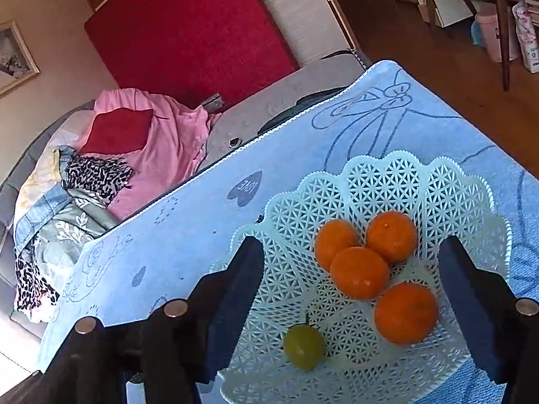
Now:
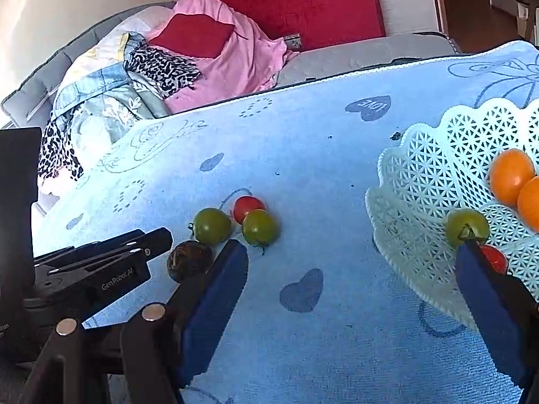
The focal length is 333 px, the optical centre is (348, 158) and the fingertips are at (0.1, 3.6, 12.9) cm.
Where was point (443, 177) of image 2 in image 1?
[278, 262]
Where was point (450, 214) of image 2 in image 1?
[288, 295]
